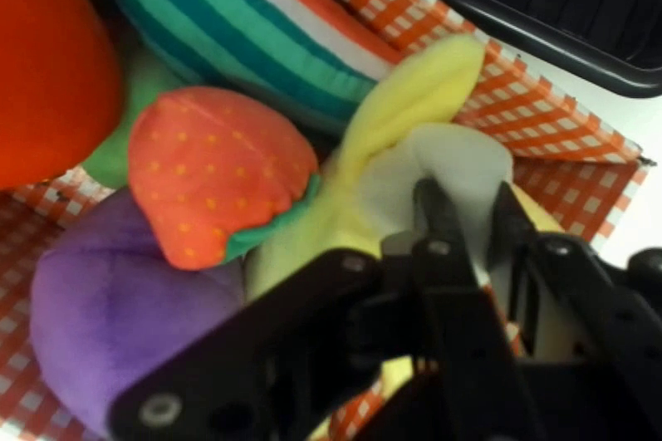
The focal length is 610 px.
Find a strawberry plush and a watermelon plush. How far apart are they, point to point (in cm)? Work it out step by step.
Strawberry plush: pixel (212, 166), depth ≈ 16.9 cm
Watermelon plush: pixel (237, 8), depth ≈ 18.1 cm
Gap across the image ≈ 4.7 cm
Depth gap = 18.1 - 16.9 = 1.2 cm
Total distance = √(gap across the image² + depth gap²) = √(4.7² + 1.2²) = 4.9 cm
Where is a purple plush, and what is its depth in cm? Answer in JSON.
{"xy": [125, 307], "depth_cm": 17.1}
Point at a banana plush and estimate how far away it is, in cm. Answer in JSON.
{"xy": [312, 225], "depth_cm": 18.2}
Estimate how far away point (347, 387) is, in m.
0.119
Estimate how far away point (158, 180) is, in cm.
16.9
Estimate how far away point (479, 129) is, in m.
0.253
